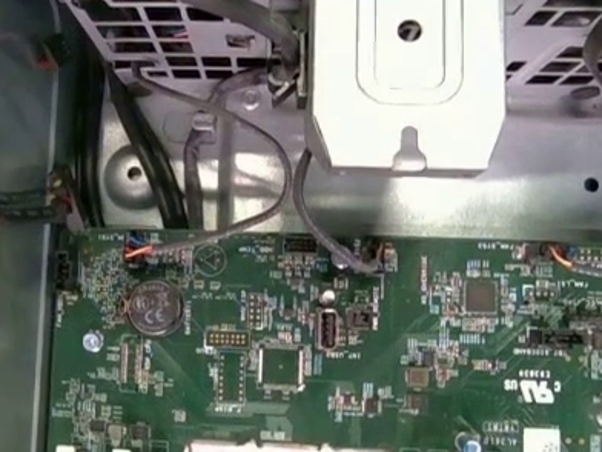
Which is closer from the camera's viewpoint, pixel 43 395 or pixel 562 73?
pixel 43 395

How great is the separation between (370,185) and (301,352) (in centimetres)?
7.2

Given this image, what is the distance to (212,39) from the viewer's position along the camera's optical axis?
0.673 ft

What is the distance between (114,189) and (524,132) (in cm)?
16.7

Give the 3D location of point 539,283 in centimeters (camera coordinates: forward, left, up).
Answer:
(23.7, -8.8, -2.2)

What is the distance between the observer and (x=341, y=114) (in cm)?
15.6

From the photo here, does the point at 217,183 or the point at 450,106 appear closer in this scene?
the point at 450,106

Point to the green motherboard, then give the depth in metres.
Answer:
[261, 360], 0.227 metres

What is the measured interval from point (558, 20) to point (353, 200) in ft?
0.306

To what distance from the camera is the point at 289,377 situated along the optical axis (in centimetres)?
22.7

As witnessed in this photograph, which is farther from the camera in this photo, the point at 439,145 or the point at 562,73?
the point at 562,73

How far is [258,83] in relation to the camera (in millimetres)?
230

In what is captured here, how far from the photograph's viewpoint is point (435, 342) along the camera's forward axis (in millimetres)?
232

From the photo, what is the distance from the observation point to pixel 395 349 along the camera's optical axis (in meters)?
0.231

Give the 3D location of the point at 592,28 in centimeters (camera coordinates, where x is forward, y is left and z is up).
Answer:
(20.0, -8.9, 6.1)

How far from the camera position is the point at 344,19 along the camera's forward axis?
159 mm

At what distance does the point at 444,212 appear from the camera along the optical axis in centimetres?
25.0

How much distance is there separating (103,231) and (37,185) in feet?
0.103

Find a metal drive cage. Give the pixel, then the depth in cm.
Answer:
(407,22), 16.1 cm
